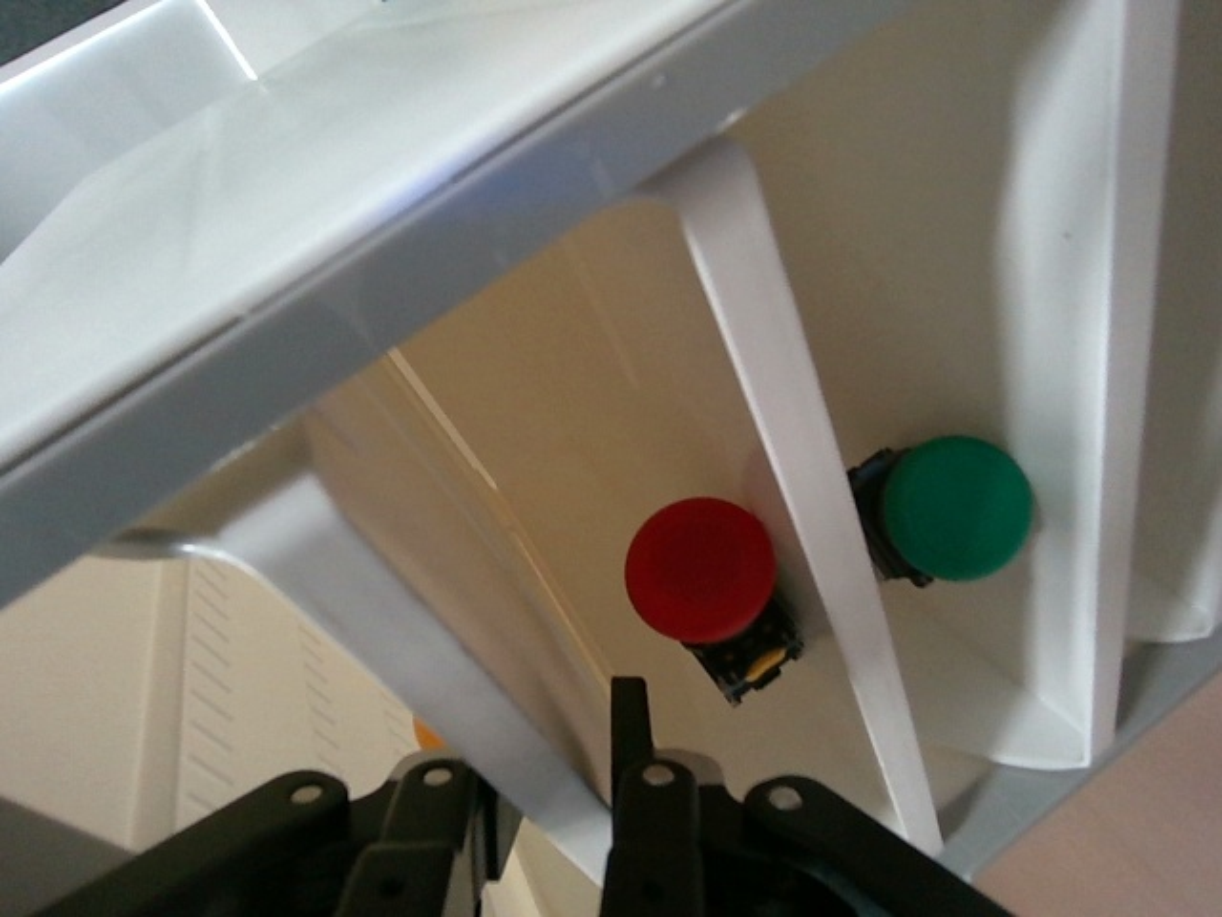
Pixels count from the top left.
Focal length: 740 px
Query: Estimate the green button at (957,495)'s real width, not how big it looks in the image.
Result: About 0.038 m, judging by the image.
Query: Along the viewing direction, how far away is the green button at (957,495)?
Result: The depth is 0.197 m.
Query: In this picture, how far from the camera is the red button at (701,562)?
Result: Roughly 0.190 m.
